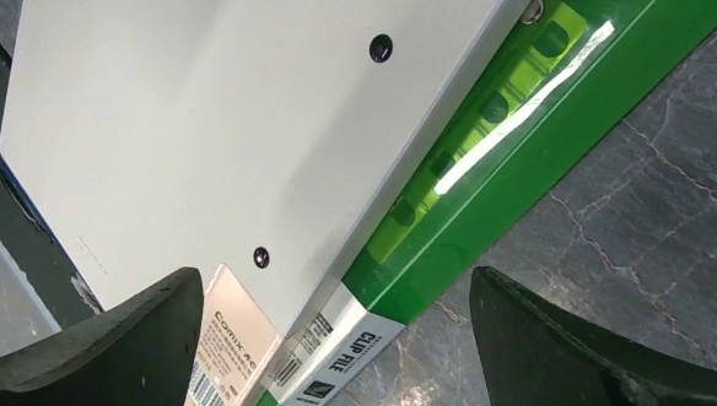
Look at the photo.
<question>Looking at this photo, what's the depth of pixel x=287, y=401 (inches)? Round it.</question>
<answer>About 9 in</answer>
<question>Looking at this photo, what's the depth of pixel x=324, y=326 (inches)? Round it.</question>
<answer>About 8 in</answer>
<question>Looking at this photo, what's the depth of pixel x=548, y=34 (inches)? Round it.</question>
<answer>About 6 in</answer>
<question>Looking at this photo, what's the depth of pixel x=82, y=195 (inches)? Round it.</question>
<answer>About 11 in</answer>
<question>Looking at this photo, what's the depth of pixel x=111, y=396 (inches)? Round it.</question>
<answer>About 3 in</answer>
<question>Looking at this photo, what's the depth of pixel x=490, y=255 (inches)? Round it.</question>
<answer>About 7 in</answer>
